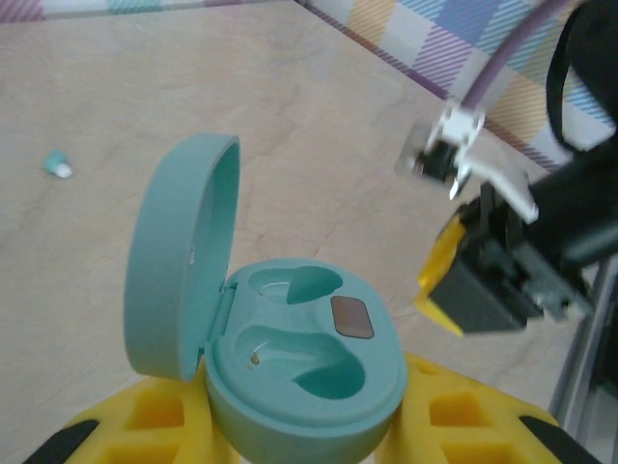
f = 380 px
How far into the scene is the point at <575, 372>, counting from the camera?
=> Somewhere near 35.1 centimetres.
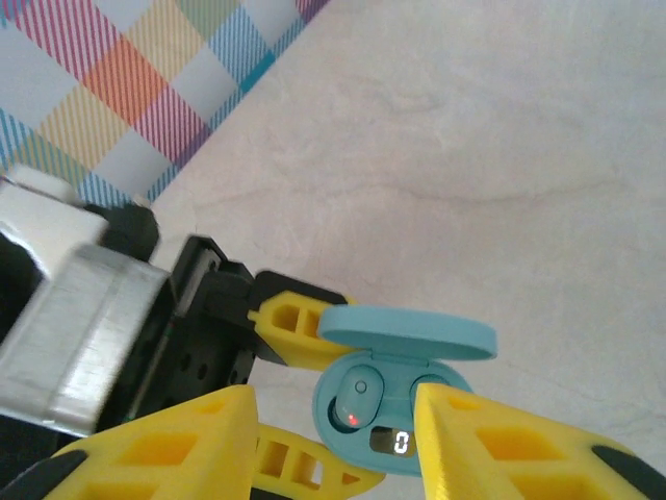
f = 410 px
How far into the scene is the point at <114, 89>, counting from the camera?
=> Somewhere near 57.4 centimetres.
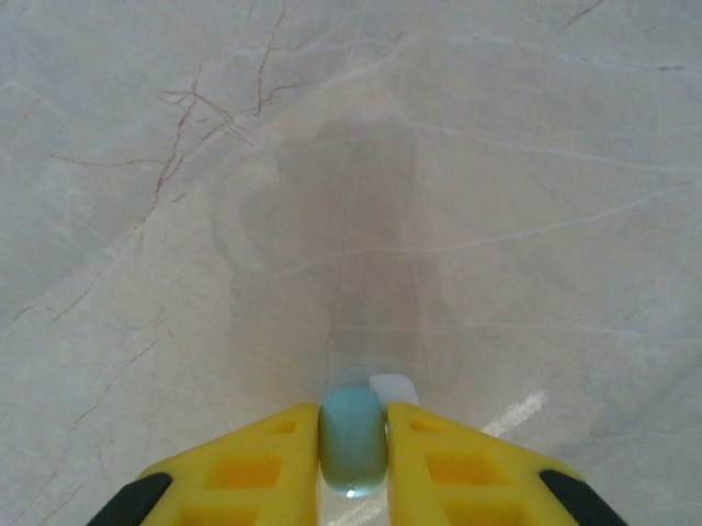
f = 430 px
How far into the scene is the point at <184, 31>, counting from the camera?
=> Somewhere near 8.3 centimetres.
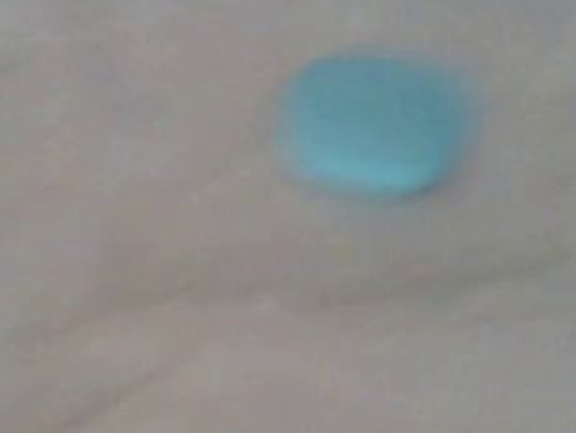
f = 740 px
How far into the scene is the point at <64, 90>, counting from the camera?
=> Somewhere near 28.5 centimetres.
